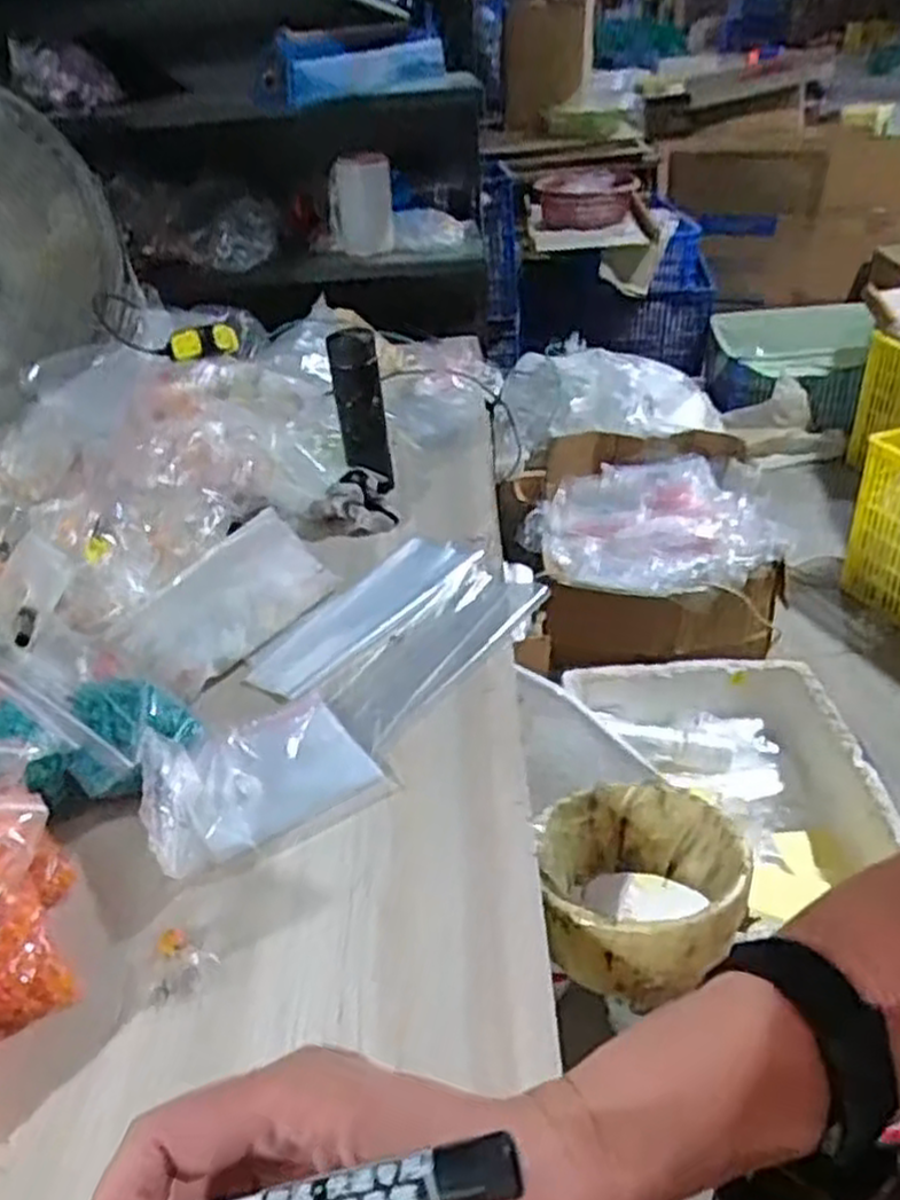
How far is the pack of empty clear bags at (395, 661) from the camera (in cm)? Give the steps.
Opposite edges: (247, 682), (544, 588)
Real size ≈ 33.5 cm
Apparent size = √((544 − 247)² + (682 − 588)²) = 312 px
Focal length ≈ 870 px
Depth = focal length × real size ÷ apparent size = 870 × 33.5 ÷ 312 = 93.4 cm
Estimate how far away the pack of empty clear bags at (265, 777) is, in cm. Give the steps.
Opposite edges: (151, 853), (379, 765)
Real size ≈ 21.4 cm
Apparent size = √((379 − 151)² + (853 − 765)²) = 244 px
Depth = focal length × real size ÷ apparent size = 870 × 21.4 ÷ 244 = 76.3 cm
